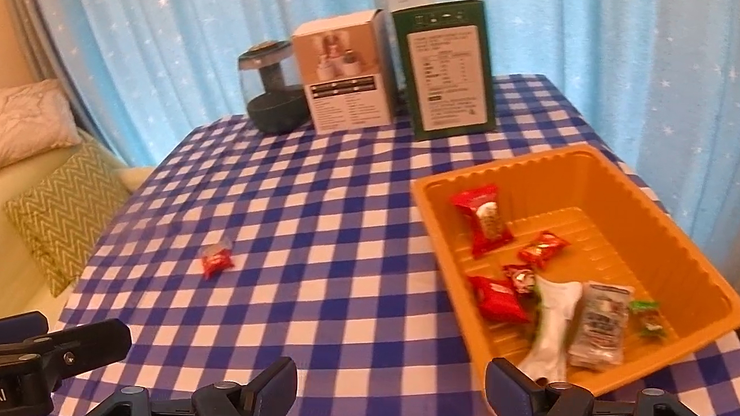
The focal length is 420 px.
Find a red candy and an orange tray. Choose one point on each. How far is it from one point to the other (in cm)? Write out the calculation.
Red candy: pixel (478, 203), depth ~ 40.9 cm
Orange tray: pixel (572, 193), depth ~ 44.2 cm
Gap across the image ~ 12.0 cm
Depth gap = 44.2 - 40.9 = 3.3 cm
Total distance = sqrt(gap across the image**2 + depth gap**2) = sqrt(12.0**2 + 3.3**2) = 12.4 cm
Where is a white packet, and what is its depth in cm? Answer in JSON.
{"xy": [544, 361], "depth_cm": 29.8}
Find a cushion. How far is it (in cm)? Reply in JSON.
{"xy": [61, 216], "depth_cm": 104.1}
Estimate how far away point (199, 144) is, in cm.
80.8
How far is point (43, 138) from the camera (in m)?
1.036
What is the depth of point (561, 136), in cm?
55.9
